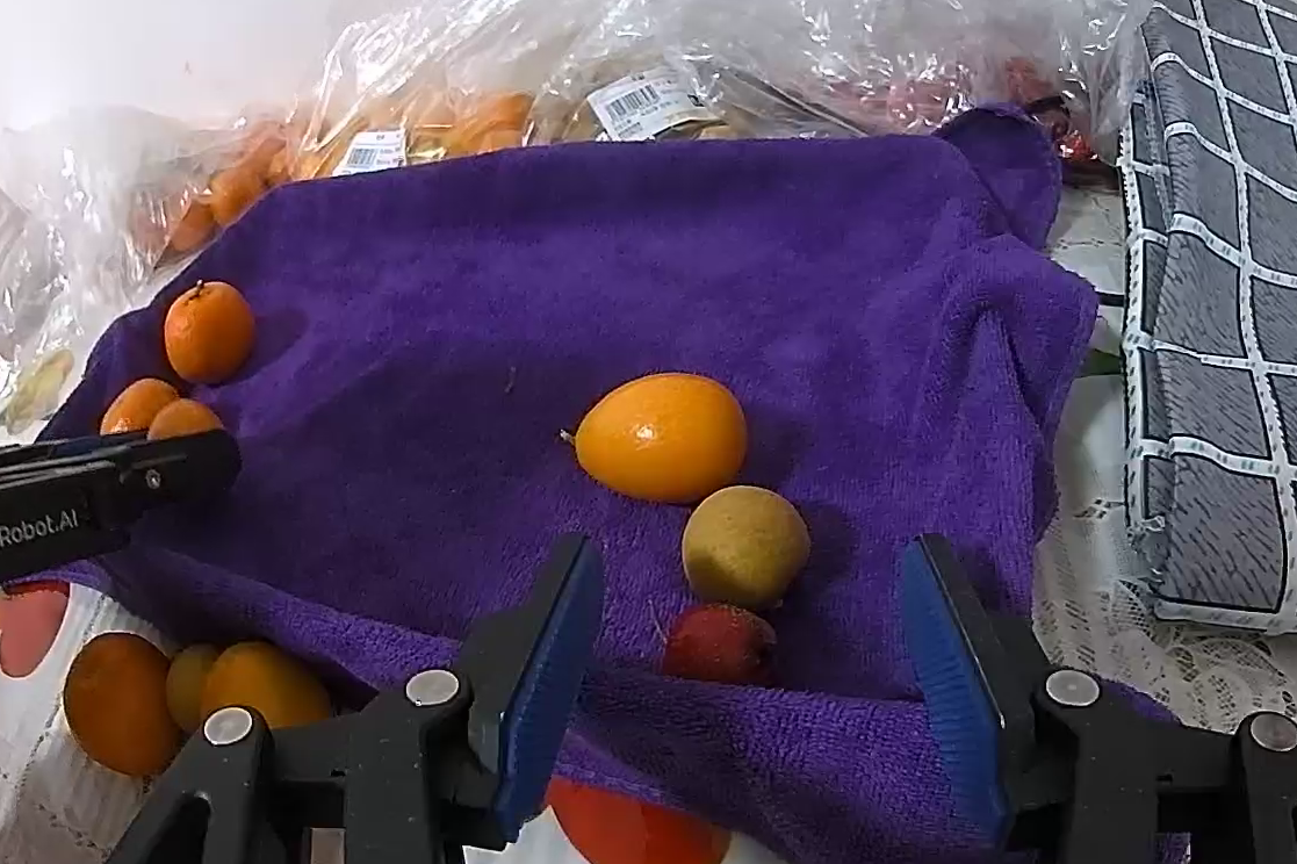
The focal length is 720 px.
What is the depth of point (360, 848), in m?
0.048
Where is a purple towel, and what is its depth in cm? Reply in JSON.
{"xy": [888, 324], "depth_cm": 20.5}
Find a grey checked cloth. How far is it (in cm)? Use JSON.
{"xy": [1289, 166], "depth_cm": 20.6}
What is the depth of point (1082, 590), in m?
0.148
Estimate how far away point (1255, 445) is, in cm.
14.4
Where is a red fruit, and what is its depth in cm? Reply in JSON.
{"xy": [714, 643], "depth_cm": 12.4}
